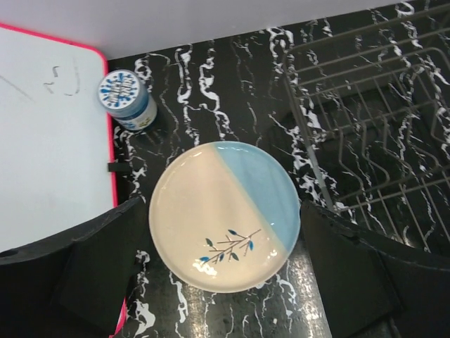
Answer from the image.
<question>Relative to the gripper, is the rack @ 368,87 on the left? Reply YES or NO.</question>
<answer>NO.</answer>
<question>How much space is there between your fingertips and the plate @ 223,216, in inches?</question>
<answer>Around 9.4 in.</answer>
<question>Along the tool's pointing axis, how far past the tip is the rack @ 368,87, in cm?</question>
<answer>Around 29.4 cm.</answer>
